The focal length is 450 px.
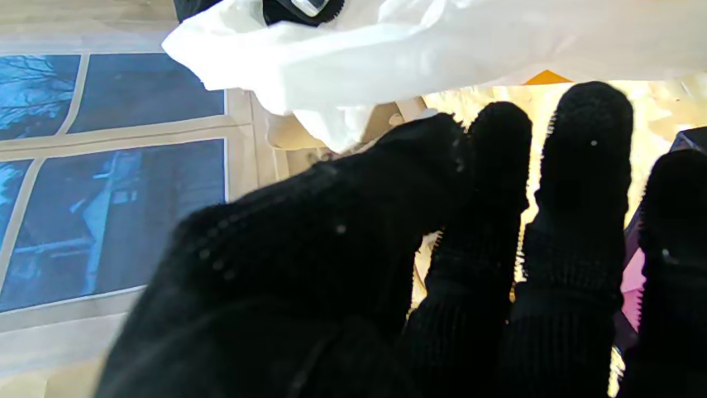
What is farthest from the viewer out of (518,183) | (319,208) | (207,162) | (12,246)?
(207,162)

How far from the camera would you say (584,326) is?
0.314ft

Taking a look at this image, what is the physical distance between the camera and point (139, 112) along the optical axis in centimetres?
75.2

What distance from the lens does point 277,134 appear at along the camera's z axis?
701 millimetres

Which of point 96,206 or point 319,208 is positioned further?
point 96,206

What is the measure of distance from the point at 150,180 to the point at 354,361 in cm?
63.5

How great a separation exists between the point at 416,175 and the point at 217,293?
0.040 meters

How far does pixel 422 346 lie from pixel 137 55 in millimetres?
912

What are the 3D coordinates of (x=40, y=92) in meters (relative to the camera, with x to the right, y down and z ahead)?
(-0.497, -0.174, 0.791)

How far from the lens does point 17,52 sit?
86.1 cm

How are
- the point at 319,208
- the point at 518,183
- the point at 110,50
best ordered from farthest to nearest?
the point at 110,50 > the point at 518,183 > the point at 319,208

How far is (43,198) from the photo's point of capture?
0.618 meters

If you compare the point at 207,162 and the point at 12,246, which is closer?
the point at 12,246

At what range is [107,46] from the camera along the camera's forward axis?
88.3 cm

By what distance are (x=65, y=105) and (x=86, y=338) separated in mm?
441

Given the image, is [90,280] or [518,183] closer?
[518,183]

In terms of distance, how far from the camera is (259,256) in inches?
2.50

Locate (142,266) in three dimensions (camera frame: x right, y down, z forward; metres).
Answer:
(-0.229, 0.073, 0.545)

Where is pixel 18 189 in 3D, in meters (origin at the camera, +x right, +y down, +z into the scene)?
(-0.413, -0.014, 0.627)

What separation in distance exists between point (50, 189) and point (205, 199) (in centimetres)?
19.5

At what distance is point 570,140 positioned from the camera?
104 millimetres

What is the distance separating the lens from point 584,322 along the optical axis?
0.096 meters

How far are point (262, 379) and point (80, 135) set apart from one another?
76.0cm
